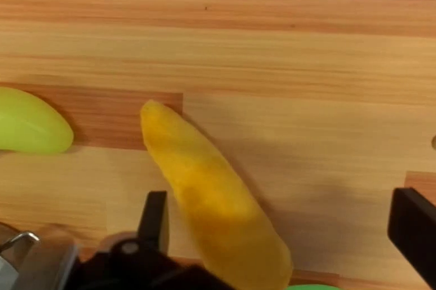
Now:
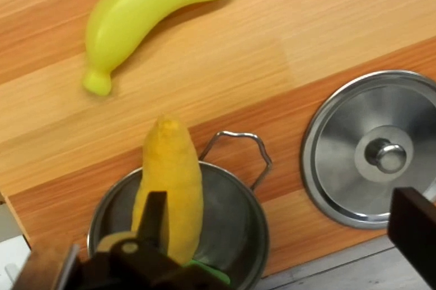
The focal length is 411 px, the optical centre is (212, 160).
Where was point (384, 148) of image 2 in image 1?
out of view
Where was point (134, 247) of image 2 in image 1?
on the gripper
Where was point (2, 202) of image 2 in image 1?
out of view
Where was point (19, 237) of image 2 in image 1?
out of view
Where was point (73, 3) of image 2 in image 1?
out of view
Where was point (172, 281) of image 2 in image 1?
on the gripper
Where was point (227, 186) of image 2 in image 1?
out of view
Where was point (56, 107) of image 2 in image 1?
out of view
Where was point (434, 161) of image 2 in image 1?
out of view
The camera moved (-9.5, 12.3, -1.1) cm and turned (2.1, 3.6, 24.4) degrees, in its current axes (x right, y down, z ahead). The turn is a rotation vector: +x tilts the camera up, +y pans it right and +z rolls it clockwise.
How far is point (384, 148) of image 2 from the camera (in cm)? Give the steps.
In image 1: out of view, so can't triangulate
Depth ~ 24.3 cm
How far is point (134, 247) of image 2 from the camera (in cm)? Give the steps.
In image 1: it moves with the camera, so can't triangulate
Depth ~ 11.4 cm
